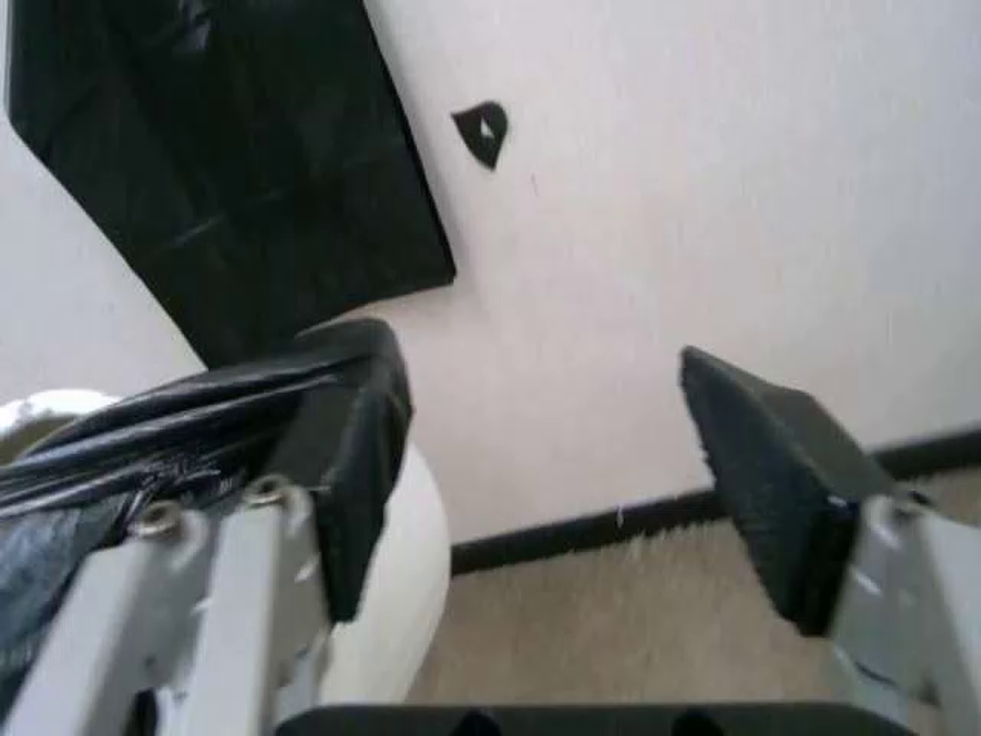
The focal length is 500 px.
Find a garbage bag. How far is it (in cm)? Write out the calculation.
Pixel: (230, 138)
Endpoints: (77, 199), (390, 82)
Size in pixels = sqrt((390 - 77)^2 + (199 - 82)^2) = 334 px
True size: about 30.3 cm
Depth = focal length * true size / size in pixels = 500 * 30.3 / 334 = 45.4 cm
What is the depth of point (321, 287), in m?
0.51
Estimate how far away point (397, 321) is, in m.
0.56
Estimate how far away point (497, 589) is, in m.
0.77
